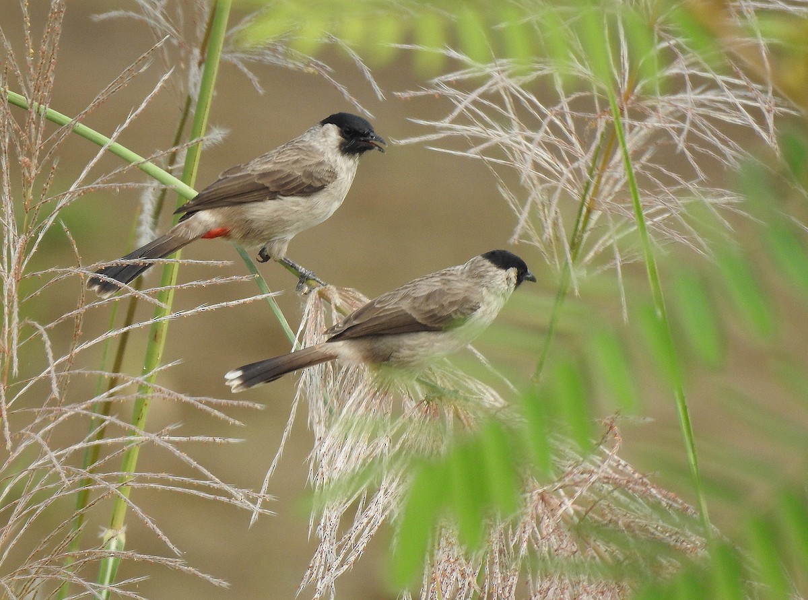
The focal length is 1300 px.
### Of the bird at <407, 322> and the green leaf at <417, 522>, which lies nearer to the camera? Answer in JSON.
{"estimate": "green leaf"}

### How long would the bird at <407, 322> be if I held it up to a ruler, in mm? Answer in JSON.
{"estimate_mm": 196}

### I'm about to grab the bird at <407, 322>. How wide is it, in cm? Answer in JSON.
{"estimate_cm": 5.1}

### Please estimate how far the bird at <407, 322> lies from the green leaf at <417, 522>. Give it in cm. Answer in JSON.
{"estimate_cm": 35.1}

